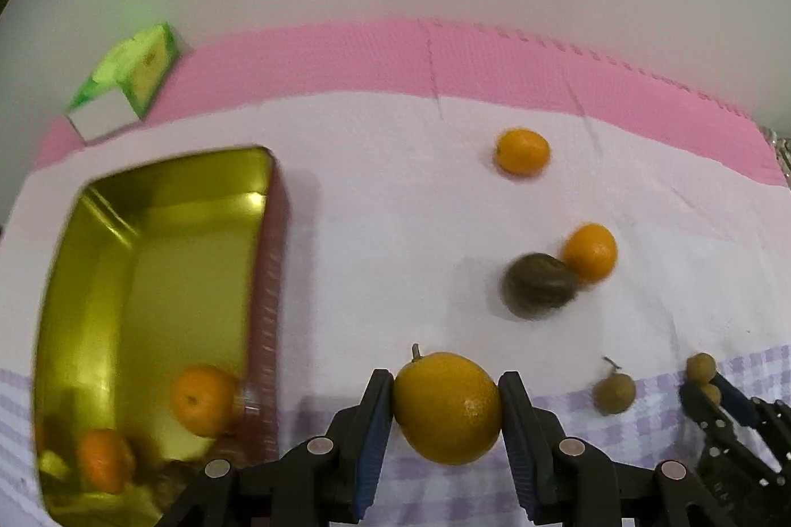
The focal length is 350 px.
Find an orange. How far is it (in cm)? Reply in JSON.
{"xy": [589, 251], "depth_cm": 20.1}
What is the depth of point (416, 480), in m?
0.166
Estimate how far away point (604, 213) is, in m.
0.251
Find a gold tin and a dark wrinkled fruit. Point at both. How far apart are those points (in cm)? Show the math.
Gold tin: at (166, 272), depth ≈ 18.1 cm
Dark wrinkled fruit: at (538, 282), depth ≈ 18.7 cm
Gap across the image ≈ 23.9 cm
Depth gap = 18.7 - 18.1 = 0.6 cm
Total distance = √(gap across the image² + depth gap²) = √(23.9² + 0.6²) = 23.9 cm
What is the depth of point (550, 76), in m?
0.314
